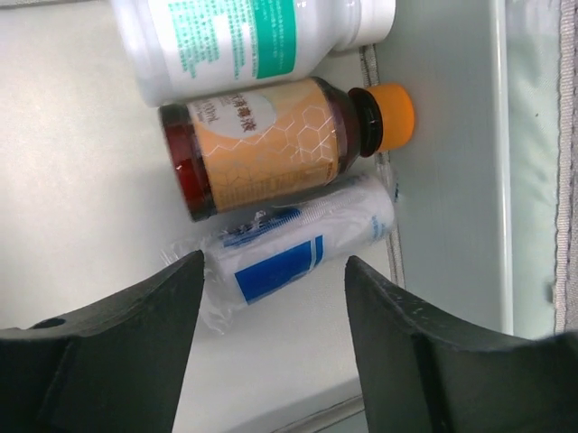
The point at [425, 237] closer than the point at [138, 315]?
no
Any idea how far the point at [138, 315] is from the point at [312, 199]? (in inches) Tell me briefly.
Roughly 3.5 inches in a straight line.
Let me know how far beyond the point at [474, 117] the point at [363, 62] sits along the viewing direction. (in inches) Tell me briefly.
1.8 inches.
